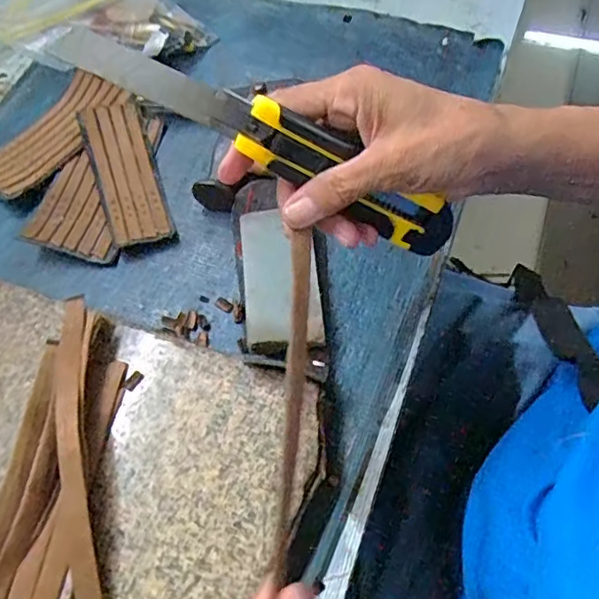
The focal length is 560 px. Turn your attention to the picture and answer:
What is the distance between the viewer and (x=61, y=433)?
1.016ft

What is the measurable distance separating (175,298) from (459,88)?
30.1 cm

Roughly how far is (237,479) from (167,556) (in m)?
0.054

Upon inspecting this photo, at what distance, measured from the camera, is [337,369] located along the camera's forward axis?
14.43 inches

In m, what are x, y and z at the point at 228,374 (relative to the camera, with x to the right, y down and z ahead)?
(-0.044, 0.046, 0.343)

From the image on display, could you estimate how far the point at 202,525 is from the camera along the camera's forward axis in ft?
1.003

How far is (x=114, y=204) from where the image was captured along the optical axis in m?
0.427

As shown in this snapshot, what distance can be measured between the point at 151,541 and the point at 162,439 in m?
0.056

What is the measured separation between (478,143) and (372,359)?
15.8 cm

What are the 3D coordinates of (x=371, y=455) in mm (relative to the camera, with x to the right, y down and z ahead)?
(44, 96, 342)

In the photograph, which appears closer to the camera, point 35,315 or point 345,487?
point 345,487

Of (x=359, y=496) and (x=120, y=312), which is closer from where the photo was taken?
(x=359, y=496)

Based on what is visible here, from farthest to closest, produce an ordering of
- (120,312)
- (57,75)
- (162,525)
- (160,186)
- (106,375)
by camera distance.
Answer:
(57,75) > (160,186) > (120,312) > (106,375) > (162,525)

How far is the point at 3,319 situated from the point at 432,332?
352mm

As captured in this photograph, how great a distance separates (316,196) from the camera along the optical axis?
0.907 feet

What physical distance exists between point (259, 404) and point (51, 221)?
0.722 feet

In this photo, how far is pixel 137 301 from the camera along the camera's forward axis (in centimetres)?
39.8

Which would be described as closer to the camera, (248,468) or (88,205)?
(248,468)

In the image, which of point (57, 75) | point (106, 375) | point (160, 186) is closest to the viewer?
point (106, 375)

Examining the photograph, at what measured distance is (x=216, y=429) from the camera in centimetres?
32.9

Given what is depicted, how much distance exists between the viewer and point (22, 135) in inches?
18.31

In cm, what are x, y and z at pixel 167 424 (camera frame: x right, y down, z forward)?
(-7.9, 7.5, 33.2)

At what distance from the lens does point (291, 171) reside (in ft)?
0.912
